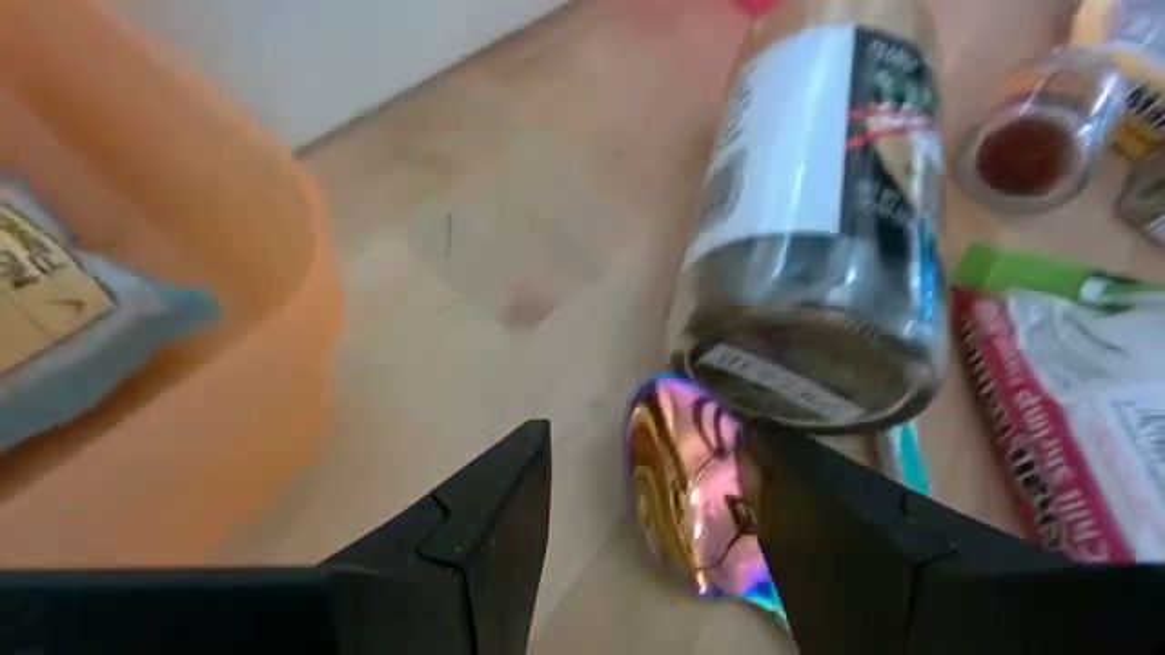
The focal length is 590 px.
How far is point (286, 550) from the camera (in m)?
0.118
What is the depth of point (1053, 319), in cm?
17.4
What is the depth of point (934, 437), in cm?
16.5
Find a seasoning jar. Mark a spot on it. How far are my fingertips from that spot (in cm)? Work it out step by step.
Where the fingertips would meet: at (641, 436), depth ≈ 11.0 cm
Seasoning jar: at (1033, 148), depth ≈ 19.6 cm
Forward = object depth - fingertip depth = 19.6 - 11.0 = 8.6 cm
Right of the fingertips ≈ 13.9 cm
Down from the fingertips ≈ -8.1 cm
Distance = √(forward² + right² + down²) = √(8.6² + 13.9² + (-8.1)²) = 18.2 cm
